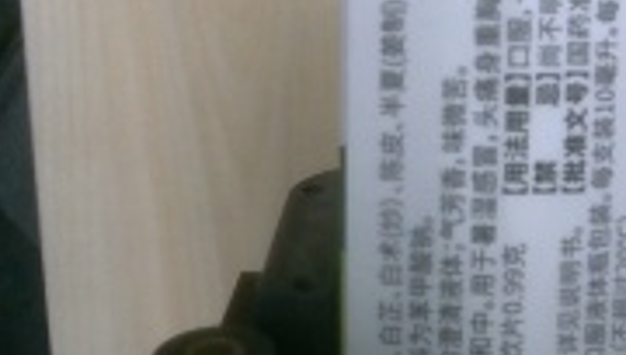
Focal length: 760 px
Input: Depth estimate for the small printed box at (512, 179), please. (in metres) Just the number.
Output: 0.067
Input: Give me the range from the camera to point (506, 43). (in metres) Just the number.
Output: 0.065
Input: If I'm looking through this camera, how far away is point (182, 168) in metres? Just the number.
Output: 0.228
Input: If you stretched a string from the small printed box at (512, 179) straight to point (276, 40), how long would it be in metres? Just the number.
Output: 0.166
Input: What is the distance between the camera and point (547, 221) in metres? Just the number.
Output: 0.067
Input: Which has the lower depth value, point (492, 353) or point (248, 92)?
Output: point (492, 353)
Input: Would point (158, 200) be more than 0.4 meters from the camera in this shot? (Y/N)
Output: N
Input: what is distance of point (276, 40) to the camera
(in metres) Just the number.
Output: 0.225
